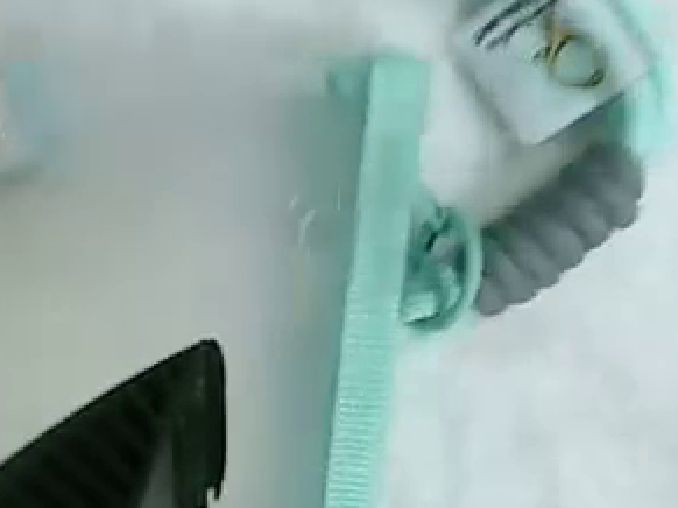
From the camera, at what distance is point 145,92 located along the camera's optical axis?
0.738 ft

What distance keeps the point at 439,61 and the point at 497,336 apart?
0.062 meters

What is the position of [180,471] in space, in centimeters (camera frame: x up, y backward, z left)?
(-2.5, -12.1, 1.8)

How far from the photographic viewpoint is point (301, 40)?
225 mm

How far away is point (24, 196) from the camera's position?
0.226m

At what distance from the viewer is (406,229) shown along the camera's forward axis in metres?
0.231

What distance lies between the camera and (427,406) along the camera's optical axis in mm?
234

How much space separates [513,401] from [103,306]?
92 millimetres

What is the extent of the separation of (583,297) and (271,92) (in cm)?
8.1

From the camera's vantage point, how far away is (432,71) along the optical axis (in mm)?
230

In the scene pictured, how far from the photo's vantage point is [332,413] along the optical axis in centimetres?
23.1

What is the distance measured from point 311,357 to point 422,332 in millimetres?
25

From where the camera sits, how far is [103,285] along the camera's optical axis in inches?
8.90

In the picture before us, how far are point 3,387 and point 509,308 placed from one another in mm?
112

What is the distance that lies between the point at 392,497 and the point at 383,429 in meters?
0.016

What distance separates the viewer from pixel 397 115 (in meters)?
0.227

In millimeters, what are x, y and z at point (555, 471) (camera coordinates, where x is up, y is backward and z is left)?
(-47, -235, -47)

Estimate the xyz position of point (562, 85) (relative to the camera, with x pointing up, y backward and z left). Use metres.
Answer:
(0.037, -0.230, -0.049)
